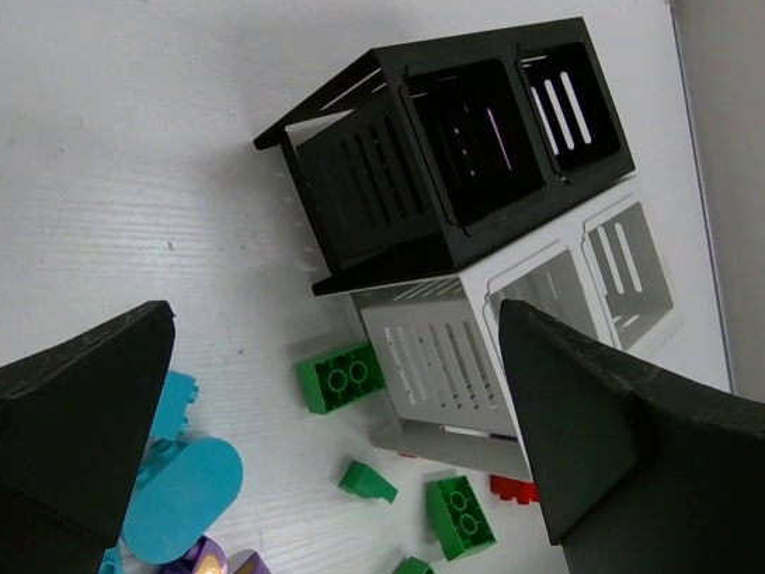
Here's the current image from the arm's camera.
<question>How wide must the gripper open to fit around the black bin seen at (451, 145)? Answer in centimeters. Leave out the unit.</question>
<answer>10.7</answer>
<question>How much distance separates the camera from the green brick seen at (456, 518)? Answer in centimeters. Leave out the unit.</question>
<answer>37.4</answer>
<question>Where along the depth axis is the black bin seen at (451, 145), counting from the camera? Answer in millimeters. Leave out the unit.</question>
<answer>340</answer>
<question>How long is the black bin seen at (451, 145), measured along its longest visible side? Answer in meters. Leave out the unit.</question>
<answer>0.210</answer>
